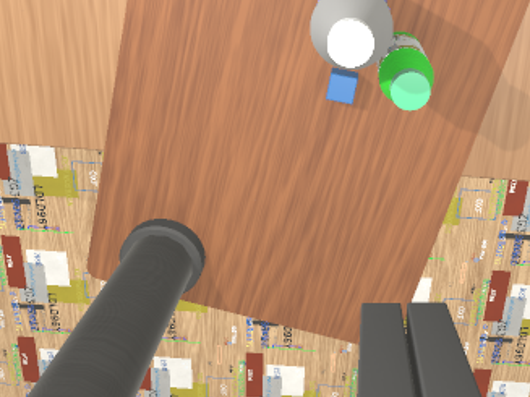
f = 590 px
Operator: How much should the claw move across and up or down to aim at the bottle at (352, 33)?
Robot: left 0.003 metres; up 0.000 metres
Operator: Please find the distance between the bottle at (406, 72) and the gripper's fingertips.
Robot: 0.358 metres
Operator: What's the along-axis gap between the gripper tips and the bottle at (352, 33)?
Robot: 0.295 metres
